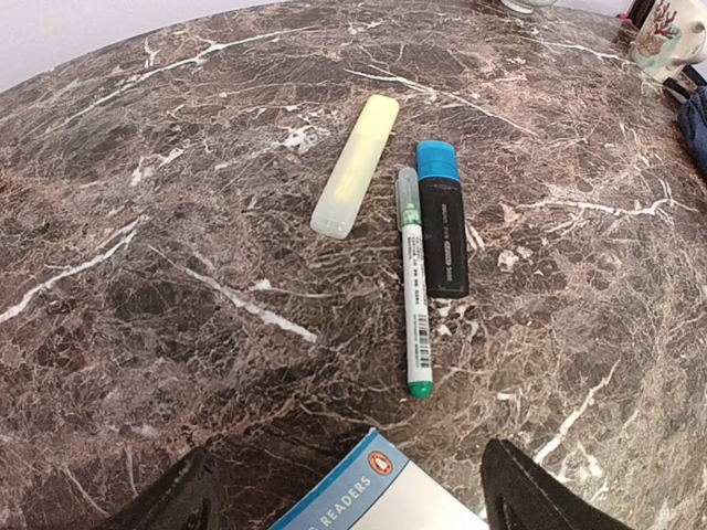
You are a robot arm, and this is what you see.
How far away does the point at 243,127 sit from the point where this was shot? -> 10.1 inches.
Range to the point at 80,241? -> 8.2 inches.
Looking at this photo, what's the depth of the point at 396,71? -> 11.7 inches.
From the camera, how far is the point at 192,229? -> 8.5 inches.
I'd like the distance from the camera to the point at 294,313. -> 7.7 inches.
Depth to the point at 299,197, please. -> 9.0 inches.
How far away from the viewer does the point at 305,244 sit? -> 8.4 inches.
